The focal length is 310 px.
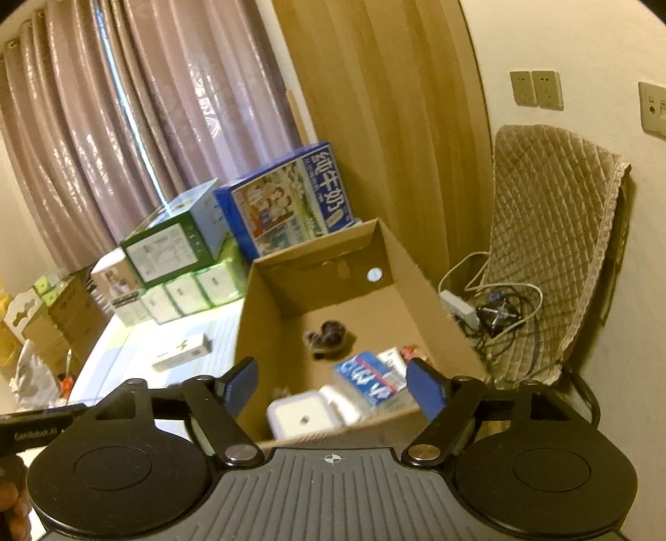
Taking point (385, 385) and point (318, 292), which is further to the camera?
point (318, 292)

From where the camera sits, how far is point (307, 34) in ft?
1.849

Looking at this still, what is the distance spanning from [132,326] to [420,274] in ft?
2.435

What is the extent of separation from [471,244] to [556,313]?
0.415 metres

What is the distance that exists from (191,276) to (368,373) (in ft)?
1.513

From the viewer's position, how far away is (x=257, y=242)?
24.59 inches

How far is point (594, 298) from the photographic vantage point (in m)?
0.526

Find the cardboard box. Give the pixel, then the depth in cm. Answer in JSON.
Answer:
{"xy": [250, 308], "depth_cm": 40.1}

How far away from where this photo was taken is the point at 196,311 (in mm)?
664

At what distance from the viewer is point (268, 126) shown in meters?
1.384

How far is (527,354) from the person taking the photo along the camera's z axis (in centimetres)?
68.8

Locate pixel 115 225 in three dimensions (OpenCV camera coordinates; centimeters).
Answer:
(-124.1, -36.1, 146.6)

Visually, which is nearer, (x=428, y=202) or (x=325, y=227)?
(x=325, y=227)

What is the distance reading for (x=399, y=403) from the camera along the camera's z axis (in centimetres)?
28.7

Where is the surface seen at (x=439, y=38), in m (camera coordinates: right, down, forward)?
(0.286, -0.661, 0.592)

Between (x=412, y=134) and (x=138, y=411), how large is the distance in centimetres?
84.5

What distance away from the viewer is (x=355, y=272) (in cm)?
51.6

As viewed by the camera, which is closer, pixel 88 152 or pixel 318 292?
pixel 318 292
